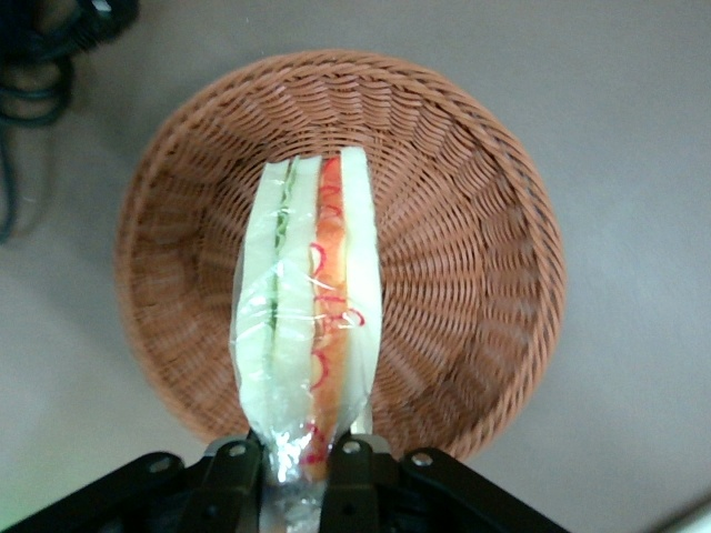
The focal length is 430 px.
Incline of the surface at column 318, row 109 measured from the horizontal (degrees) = 58
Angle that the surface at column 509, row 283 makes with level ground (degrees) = 59
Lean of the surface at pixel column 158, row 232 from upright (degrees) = 30
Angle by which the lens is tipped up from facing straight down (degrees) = 14
